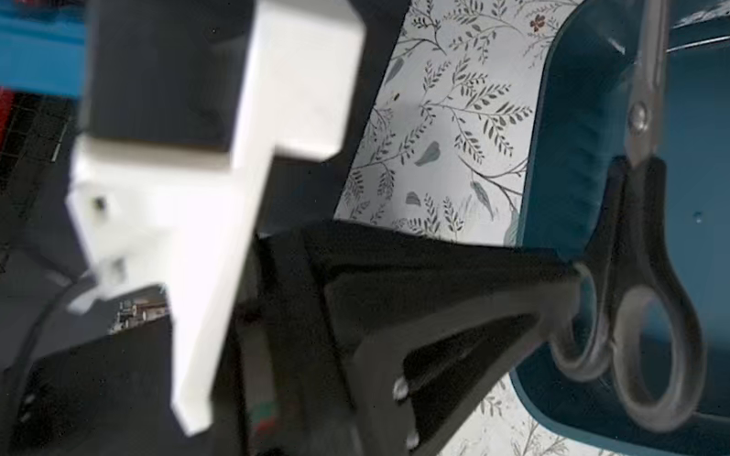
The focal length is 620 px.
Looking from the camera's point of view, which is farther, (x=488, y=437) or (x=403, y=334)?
(x=488, y=437)

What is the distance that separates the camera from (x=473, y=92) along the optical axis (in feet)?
1.709

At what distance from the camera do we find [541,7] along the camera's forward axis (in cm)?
47.9

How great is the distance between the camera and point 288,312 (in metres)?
0.165

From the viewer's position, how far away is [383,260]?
0.584ft

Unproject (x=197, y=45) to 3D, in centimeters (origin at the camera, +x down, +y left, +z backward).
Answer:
(-2.9, 2.7, -11.2)

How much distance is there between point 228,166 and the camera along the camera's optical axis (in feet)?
0.387

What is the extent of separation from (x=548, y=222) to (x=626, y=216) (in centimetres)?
20.6

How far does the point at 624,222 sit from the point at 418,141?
411 mm

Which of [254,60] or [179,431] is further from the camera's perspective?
[179,431]

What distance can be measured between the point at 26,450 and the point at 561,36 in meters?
0.323

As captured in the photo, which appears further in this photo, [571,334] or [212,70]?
[571,334]

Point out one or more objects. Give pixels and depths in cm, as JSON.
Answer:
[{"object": "held scissors", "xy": [639, 229], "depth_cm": 15.4}]

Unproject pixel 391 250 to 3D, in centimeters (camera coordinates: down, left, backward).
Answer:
(0.6, -0.9, -18.2)

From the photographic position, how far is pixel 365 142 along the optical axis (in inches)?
24.78

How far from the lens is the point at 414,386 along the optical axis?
0.180 m

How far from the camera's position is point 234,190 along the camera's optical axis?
0.120 metres

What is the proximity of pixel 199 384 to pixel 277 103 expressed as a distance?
6.4 cm
